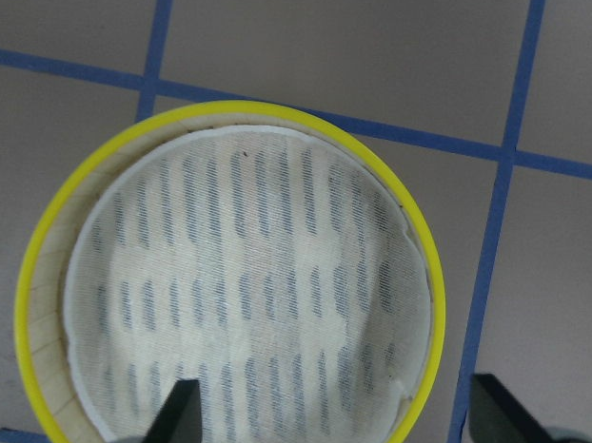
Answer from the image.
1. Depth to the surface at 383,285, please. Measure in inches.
roughly 10.1 in
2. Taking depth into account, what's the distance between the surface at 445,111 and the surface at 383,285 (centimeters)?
roughly 11.2 cm
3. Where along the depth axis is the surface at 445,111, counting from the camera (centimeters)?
roughly 26.4 cm
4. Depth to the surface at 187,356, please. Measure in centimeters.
roughly 25.6 cm
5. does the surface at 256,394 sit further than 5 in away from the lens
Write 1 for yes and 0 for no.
1
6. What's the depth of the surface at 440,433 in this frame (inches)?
roughly 10.6 in
